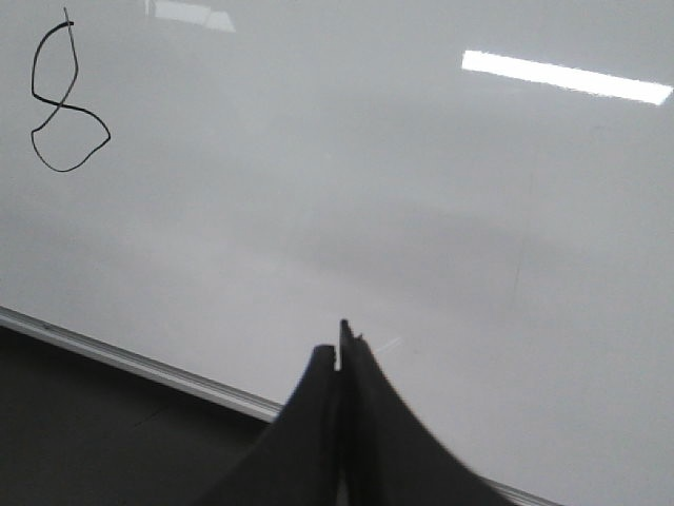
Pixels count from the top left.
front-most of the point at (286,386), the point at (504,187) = point at (504,187)
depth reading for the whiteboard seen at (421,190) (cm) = 32.7
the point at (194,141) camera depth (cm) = 36.6
